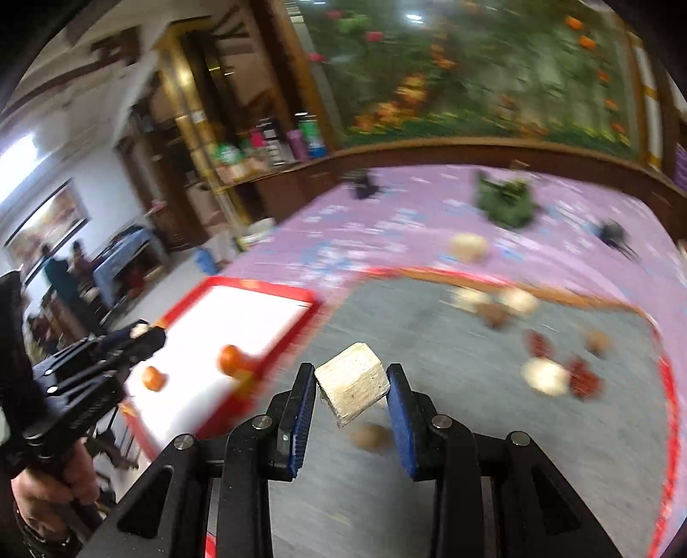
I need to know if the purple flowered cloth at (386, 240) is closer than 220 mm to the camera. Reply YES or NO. NO.
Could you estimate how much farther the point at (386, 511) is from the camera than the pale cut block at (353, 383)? 31 mm.
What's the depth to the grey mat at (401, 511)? 136 mm.
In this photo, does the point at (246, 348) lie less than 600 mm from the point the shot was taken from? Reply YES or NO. YES.
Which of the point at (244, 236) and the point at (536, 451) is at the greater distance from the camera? The point at (244, 236).
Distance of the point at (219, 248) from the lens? 2969 mm.
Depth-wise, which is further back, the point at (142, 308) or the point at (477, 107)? The point at (142, 308).
